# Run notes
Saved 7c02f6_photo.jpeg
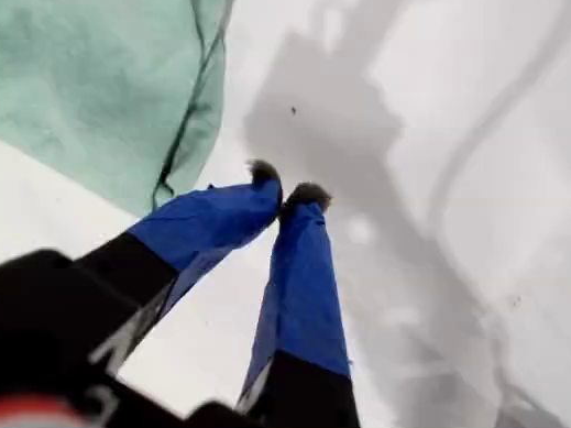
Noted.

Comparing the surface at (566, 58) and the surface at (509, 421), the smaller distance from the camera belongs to the surface at (566, 58).
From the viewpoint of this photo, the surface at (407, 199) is 27.1 cm away.
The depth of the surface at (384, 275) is 28.6 cm.
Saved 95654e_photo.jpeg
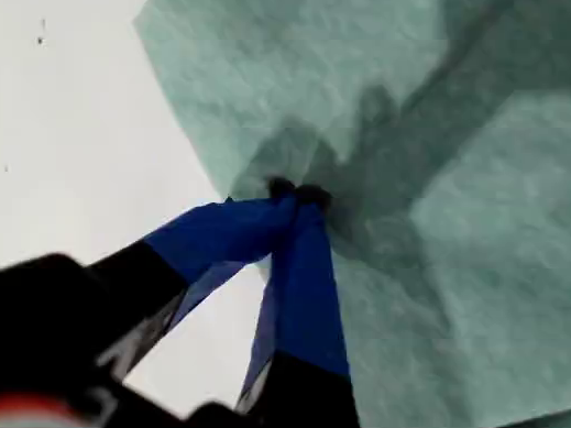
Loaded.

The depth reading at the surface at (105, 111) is 24.4 cm.
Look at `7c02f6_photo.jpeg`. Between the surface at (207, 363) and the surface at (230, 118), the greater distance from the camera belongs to the surface at (207, 363).
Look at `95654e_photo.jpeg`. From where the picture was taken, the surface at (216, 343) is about 23.3 cm away.
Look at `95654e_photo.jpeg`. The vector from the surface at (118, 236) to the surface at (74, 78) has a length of 7.6 cm.
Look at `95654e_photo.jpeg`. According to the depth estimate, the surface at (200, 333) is 23.7 cm from the camera.
